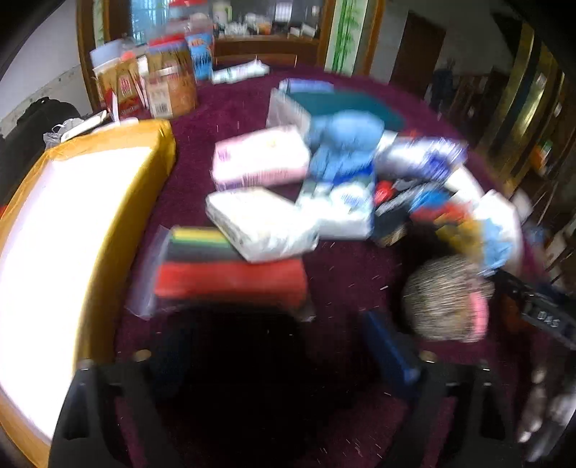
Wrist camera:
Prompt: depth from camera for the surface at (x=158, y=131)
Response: 0.149 m

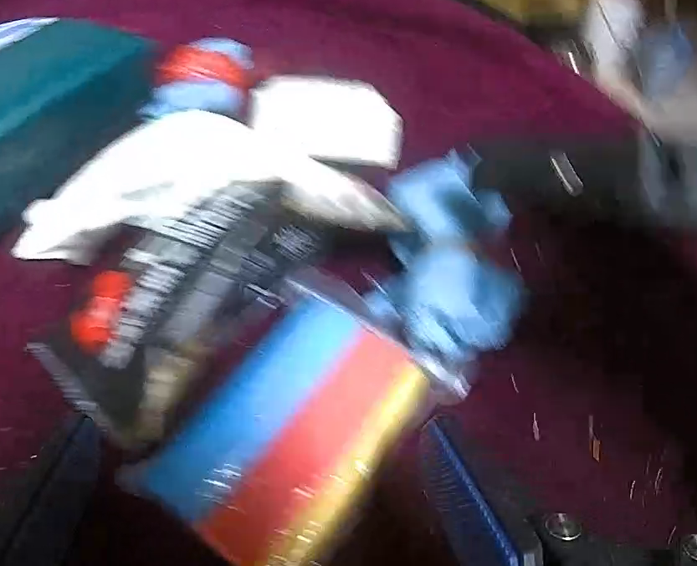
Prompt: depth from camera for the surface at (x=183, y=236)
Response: 0.160 m

